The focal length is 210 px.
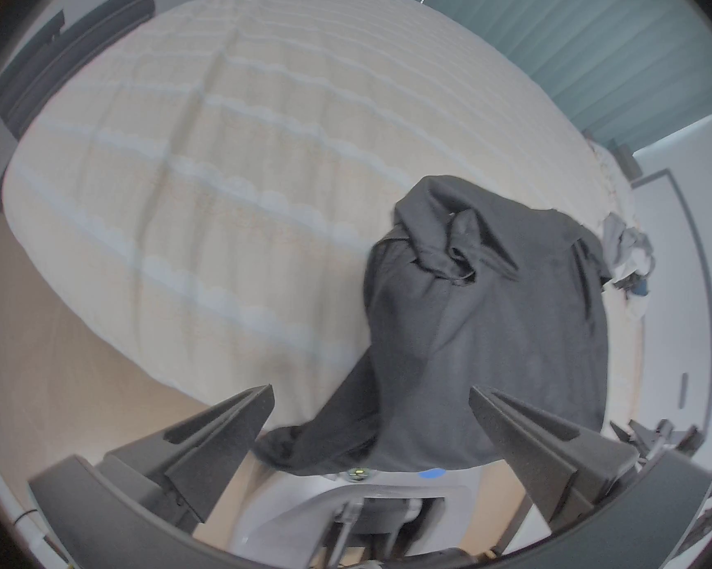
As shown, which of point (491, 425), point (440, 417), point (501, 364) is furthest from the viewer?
point (501, 364)

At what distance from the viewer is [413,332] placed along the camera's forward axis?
0.143 m

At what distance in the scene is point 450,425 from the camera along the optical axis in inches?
5.71

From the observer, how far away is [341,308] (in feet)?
0.465

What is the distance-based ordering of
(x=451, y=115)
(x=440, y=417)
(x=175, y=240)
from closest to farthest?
(x=175, y=240) → (x=440, y=417) → (x=451, y=115)

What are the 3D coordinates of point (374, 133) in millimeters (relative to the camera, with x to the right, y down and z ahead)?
(16, -143, 176)

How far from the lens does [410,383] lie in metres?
0.137

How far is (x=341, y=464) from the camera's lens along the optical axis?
4.53 inches

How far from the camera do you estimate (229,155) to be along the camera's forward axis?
135 millimetres

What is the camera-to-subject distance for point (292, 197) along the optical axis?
0.476 feet

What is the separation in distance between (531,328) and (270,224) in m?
0.270

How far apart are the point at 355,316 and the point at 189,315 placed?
4.29 inches

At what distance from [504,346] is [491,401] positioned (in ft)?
0.446

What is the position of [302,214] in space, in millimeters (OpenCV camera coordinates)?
(-38, -49, 145)

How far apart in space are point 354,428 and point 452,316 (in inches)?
4.45

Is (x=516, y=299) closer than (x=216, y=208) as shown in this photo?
No

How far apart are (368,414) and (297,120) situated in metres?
0.239

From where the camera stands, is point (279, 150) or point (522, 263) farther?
point (522, 263)

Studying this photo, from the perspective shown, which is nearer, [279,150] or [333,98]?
[279,150]

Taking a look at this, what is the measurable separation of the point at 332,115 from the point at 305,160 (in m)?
0.064

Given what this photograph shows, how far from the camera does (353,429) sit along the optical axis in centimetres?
12.1

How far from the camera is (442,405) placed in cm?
14.6

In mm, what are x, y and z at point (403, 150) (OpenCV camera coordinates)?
(44, -129, 182)
